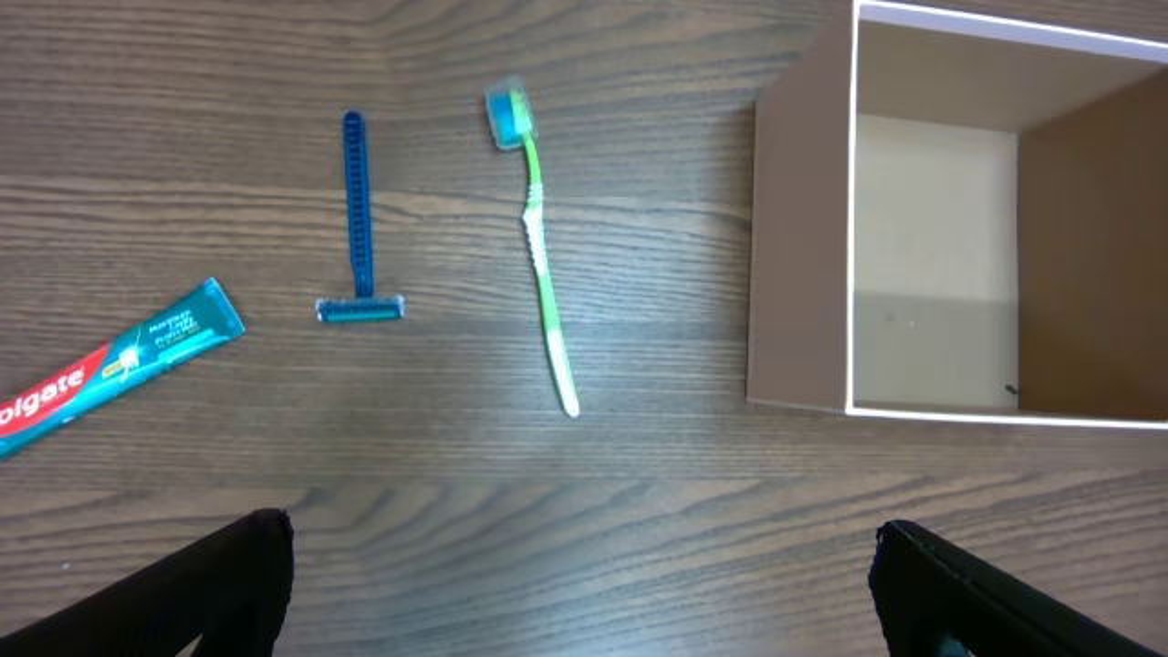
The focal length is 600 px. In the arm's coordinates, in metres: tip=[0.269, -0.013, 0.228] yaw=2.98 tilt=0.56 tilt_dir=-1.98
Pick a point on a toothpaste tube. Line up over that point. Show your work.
Toothpaste tube: at (110, 365)
Where the gripper would land: (517, 425)
Gap right in the image: about -0.201 m
Gap up in the image: about 0.029 m
Image right, in the arm's axes = (cos(yaw), sin(yaw)) = (cos(2.98), sin(2.98)) = (-0.987, 0.161)
Image up, in the arm's axes = (-sin(yaw), cos(yaw)) = (-0.161, -0.987)
Move = gap right * image right + gap up * image up = -0.201 * (-0.987, 0.161) + 0.029 * (-0.161, -0.987) = (0.194, -0.061) m
Target = tip + move = (0.269, -0.013) + (0.194, -0.061) = (0.463, -0.074) m
Length of the move = sqrt(0.194^2 + (-0.061)^2) = 0.203 m
Lined up before moving (within 0.02 m)? 0.203 >= 0.02, so no
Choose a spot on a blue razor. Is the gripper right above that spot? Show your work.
Blue razor: at (358, 230)
Where the gripper would land: (517, 425)
Gap right in the image: about -0.088 m
Gap up in the image: about 0.103 m
Image right, in the arm's axes = (cos(yaw), sin(yaw)) = (cos(2.98), sin(2.98)) = (-0.987, 0.161)
Image up, in the arm's axes = (-sin(yaw), cos(yaw)) = (-0.161, -0.987)
Move = gap right * image right + gap up * image up = -0.088 * (-0.987, 0.161) + 0.103 * (-0.161, -0.987) = (0.070, -0.116) m
Target = tip + move = (0.269, -0.013) + (0.070, -0.116) = (0.339, -0.129) m
Length of the move = sqrt(0.070^2 + (-0.116)^2) = 0.135 m
Lined up (within 0.02 m)? 0.135 >= 0.02, so no
